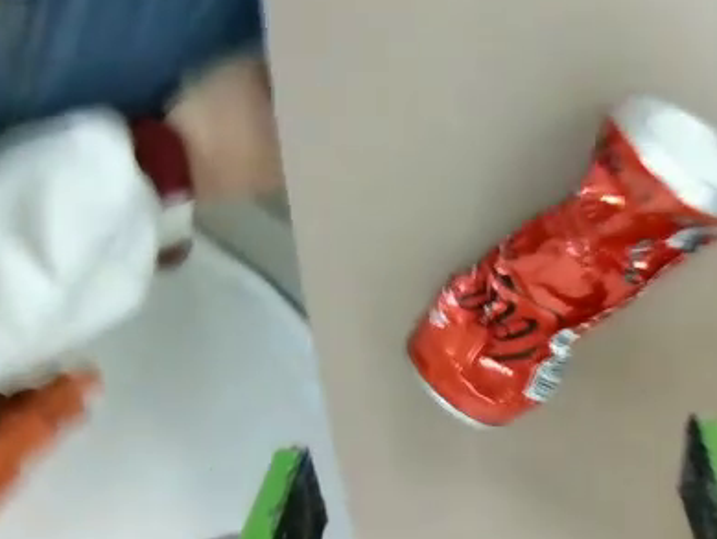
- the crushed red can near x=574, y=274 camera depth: 7.9in
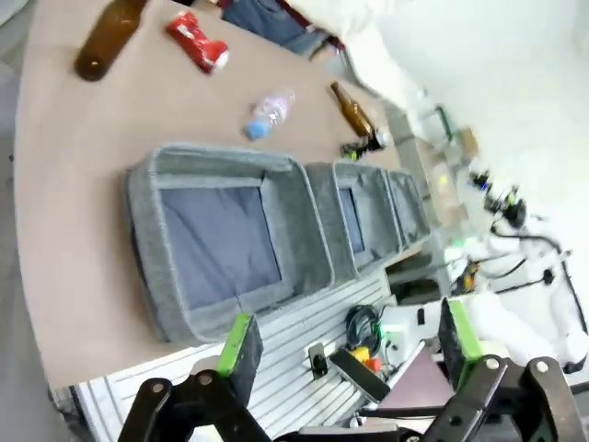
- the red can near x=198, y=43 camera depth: 19.5in
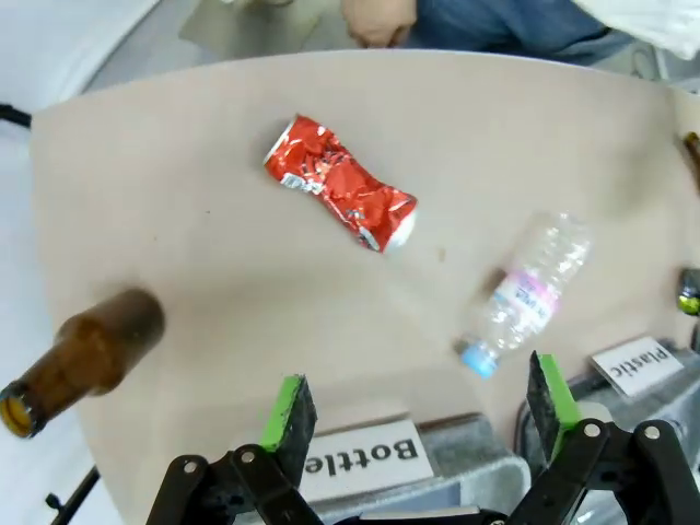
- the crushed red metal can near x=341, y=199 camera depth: 11.8in
